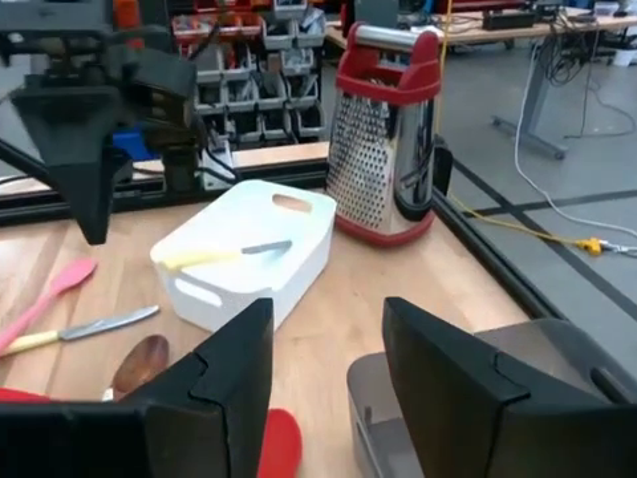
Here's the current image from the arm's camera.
The distance from the camera to the yellow-handled knife at x=223, y=255 is 18.3 inches.
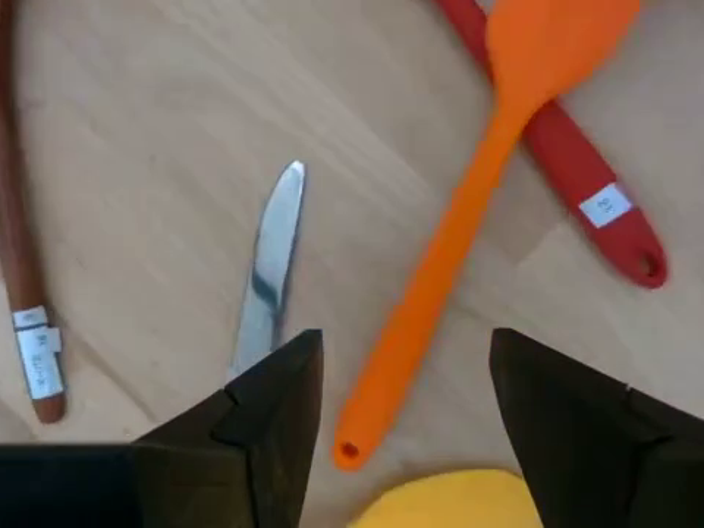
The distance from the camera to the orange spatula at x=477, y=206 is 6.0 inches.
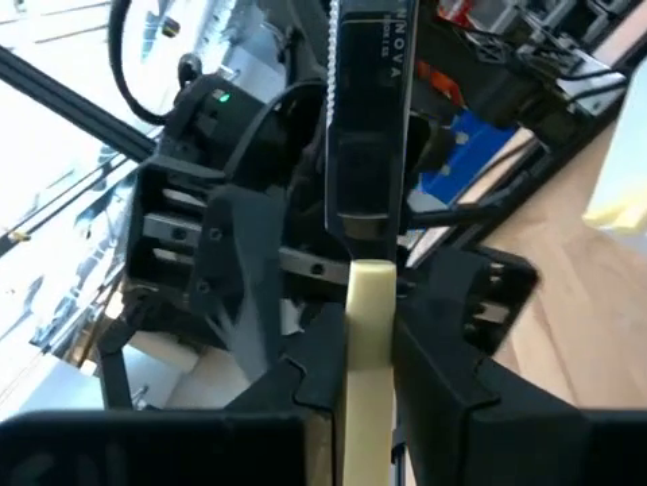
The distance from the camera to the spot at pixel x=26, y=162 is 137.0 inches.
